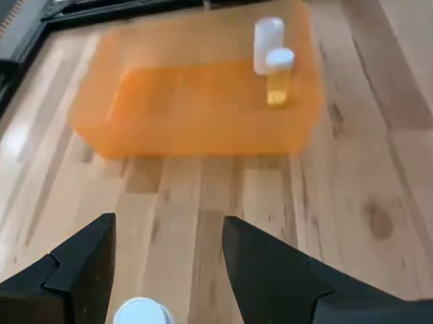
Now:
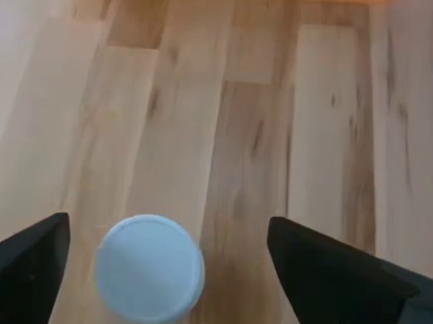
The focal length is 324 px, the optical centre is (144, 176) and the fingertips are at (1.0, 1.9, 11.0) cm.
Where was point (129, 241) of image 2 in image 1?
[130, 312]
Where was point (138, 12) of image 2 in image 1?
[145, 170]
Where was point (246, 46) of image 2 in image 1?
[211, 186]
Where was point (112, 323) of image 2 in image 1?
out of view
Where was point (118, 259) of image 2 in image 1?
[125, 323]
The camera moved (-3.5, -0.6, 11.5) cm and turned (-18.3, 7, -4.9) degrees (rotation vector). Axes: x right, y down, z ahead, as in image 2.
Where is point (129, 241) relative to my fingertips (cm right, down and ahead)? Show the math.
Same point in image 1: (130, 312)
Lens distortion: small
Corrected for the turn = (130, 312) rotated by (18.3, -7, 4.9) degrees = (86, 199)
Shift in x = 86 - 129 = -43 px
Pixels from centre = 86 - 144 = -58 px
Depth = (focal length * move right - pixels from centre * move ahead) / shift = (324 * (-3.5) - (-58) * 11.5) / (-43) = (-1134 - (-667)) / (-43) = -467 / (-43) = 10.9 cm
Right of the camera = (x - centre x) * depth / focal length = (129 - 144) * 10.9 / 324 = -0.5 cm
Down from the camera = (y - centre y) * depth / focal length = (241 - 176) * 10.9 / 324 = 2.2 cm
Offset = (right, down, depth) - fingertips = (-0.5, 2.2, 10.9) - (1.0, 1.9, 11.0) = (-1.5, 0.3, -0.1) cm
Would closing now pinch that exact spot? yes
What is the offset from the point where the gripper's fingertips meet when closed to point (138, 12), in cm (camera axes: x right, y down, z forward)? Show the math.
Same point in image 1: (145, 170)
Lens distortion: small
Corrected for the turn = (145, 170) rotated by (18.3, -7, 4.9) degrees = (109, 60)
Shift in y = 60 - 12 = 48 px
Pixels from centre = 60 - 176 = -116 px
Depth = (focal length * move down - pixels from centre * move ahead) / shift = (324 * (-0.6) - (-116) * 11.5) / 48 = (-194.4 - (-1334)) / 48 = 1139.6 / 48 = 23.7 cm
Right of the camera: about -0.4 cm
Down from the camera: about -12.1 cm
Offset = (right, down, depth) - fingertips = (-0.4, -12.1, 23.7) - (1.0, 1.9, 11.0) = (-1.4, -14.0, 12.7) cm
Would closing now pinch that exact spot? no
